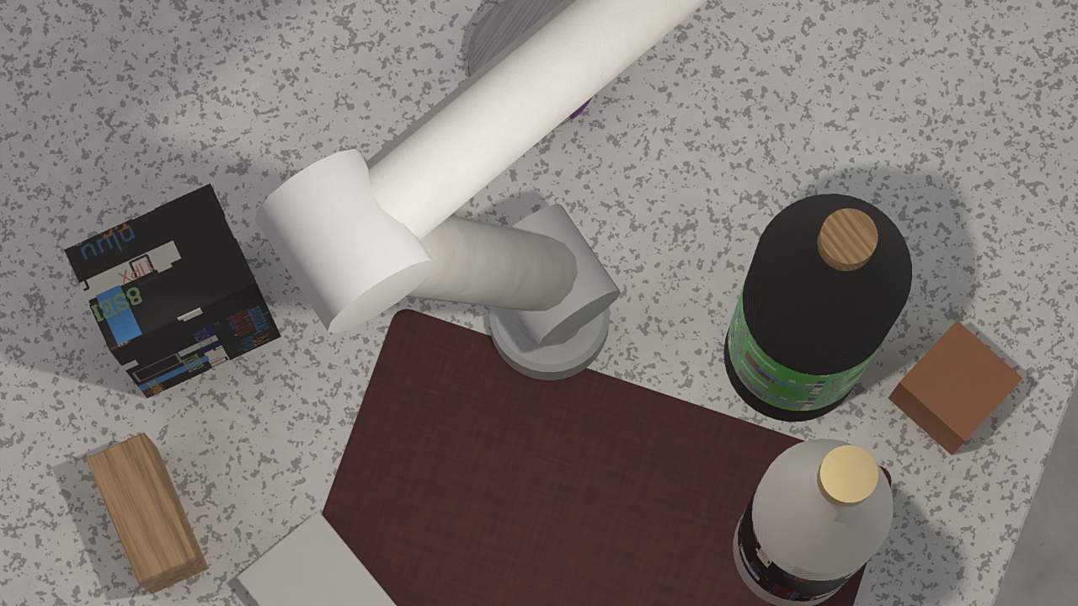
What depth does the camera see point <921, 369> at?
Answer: 1.63 metres
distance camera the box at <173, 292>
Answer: 1.53 metres
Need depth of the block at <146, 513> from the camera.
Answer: 1.60 metres
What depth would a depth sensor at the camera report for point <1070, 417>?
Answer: 2.46 metres
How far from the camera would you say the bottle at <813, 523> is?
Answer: 1.43 metres
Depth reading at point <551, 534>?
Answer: 1.66 metres
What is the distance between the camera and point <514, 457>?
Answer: 1.67 metres
